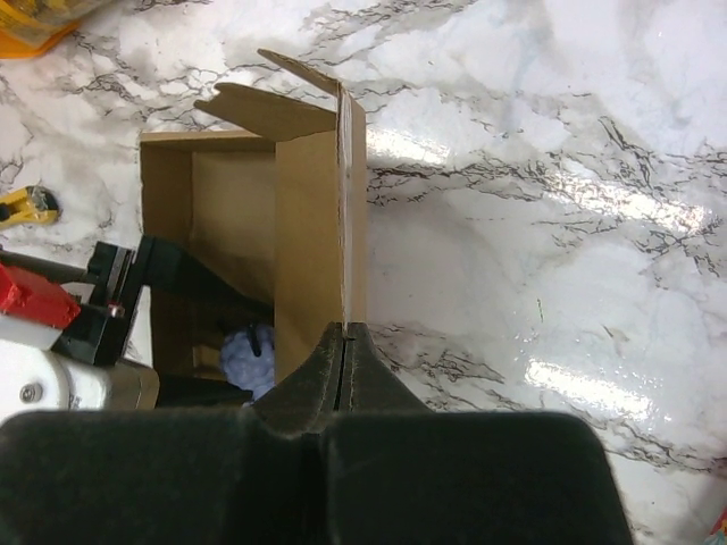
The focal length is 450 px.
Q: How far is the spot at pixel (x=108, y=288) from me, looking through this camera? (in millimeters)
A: 189 mm
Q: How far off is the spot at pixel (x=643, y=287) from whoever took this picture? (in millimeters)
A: 236 mm
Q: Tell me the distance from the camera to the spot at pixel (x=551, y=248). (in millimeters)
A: 248 mm
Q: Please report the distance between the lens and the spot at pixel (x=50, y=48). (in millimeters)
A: 338 mm
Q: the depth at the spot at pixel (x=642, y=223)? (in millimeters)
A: 232 mm
